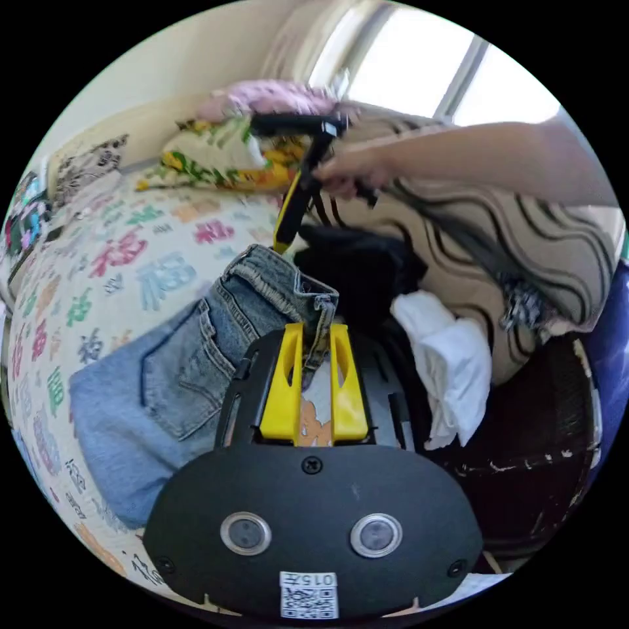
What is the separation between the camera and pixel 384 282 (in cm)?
33.7

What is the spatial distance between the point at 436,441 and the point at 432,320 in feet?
0.786

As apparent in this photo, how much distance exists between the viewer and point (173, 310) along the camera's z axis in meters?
0.325

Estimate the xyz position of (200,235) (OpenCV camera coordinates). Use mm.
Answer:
(-361, -265, 466)

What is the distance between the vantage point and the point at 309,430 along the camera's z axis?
29.1 cm

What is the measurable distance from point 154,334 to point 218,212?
51.1cm

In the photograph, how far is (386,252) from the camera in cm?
35.3

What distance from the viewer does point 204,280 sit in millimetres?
390

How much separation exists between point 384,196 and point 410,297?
39.1 cm

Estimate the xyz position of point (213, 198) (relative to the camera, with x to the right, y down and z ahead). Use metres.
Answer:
(-0.438, -0.519, 0.604)

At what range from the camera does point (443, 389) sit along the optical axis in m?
0.236

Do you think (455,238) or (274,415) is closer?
(274,415)

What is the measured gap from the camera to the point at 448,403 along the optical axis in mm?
228

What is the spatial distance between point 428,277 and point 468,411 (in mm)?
376

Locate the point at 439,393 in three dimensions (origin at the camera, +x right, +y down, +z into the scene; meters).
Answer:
(0.192, 0.113, 0.237)

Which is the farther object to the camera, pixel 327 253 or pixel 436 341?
pixel 327 253

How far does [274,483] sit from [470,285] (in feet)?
1.955

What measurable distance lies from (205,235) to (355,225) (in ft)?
1.623

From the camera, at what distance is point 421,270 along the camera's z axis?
0.421 meters

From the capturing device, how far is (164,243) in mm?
409

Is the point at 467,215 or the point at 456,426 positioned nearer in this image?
the point at 456,426

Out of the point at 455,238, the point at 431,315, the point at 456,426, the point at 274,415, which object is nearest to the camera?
the point at 274,415

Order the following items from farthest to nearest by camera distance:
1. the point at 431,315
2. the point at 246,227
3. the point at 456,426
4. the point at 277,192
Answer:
the point at 277,192 > the point at 246,227 > the point at 431,315 > the point at 456,426
